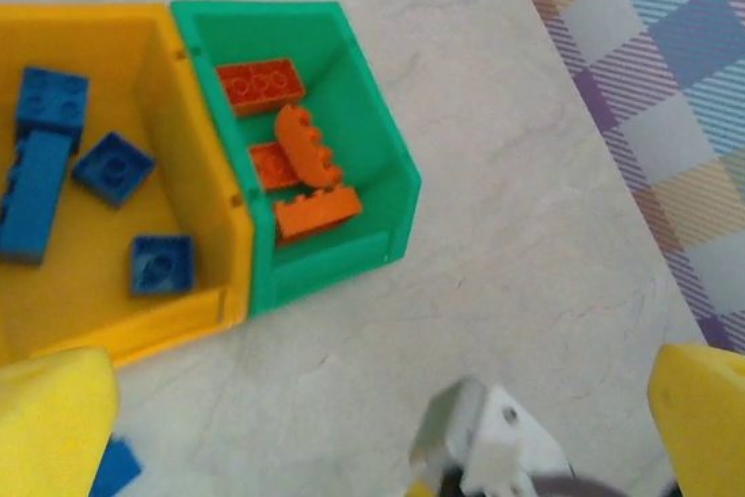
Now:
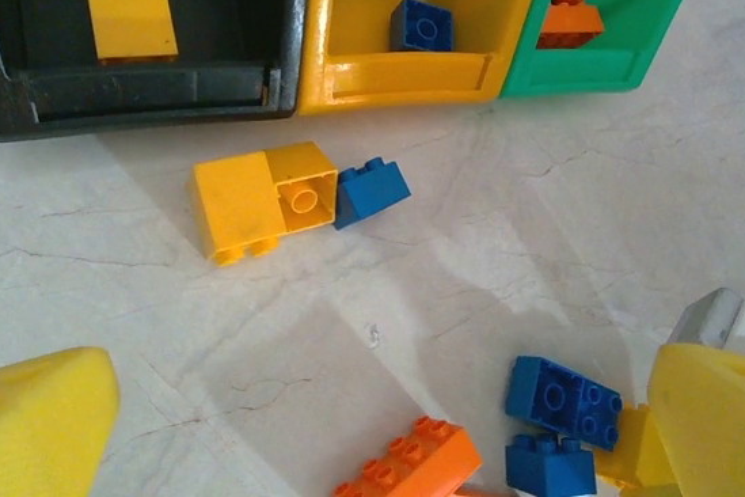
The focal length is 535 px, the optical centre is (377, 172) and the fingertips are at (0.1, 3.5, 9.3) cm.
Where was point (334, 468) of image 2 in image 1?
out of view
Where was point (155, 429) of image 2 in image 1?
out of view
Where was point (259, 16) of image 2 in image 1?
out of view
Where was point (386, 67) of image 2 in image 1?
[105, 337]
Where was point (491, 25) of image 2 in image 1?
[223, 258]
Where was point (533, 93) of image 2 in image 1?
[285, 303]
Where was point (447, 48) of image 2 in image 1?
[184, 282]
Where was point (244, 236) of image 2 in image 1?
out of view
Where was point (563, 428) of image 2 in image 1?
out of view
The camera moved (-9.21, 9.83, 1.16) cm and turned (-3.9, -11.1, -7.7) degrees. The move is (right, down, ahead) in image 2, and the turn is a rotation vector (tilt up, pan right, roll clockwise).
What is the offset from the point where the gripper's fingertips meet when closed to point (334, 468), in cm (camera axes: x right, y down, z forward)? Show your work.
In image 1: out of view, so can't triangulate
Depth by eye ≈ 24.3 cm
Right of the camera ≈ -2.0 cm
Down from the camera ≈ 13.6 cm
From the fingertips = (right, down, depth) − fingertips = (-2.0, 13.6, 24.3) − (0.1, 3.5, 9.3) = (-2.1, 10.1, 15.0) cm
Is that point where the fingertips would close? no
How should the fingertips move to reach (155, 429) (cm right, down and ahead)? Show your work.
In image 1: out of view, so can't triangulate
Depth by eye ≈ 21.8 cm
Right of the camera ≈ -9.2 cm
Down from the camera ≈ 10.6 cm
From the fingertips = (right, down, depth) − fingertips = (-9.2, 10.6, 21.8) − (0.1, 3.5, 9.3) = (-9.3, 7.1, 12.5) cm
Is that point where the fingertips would close? no
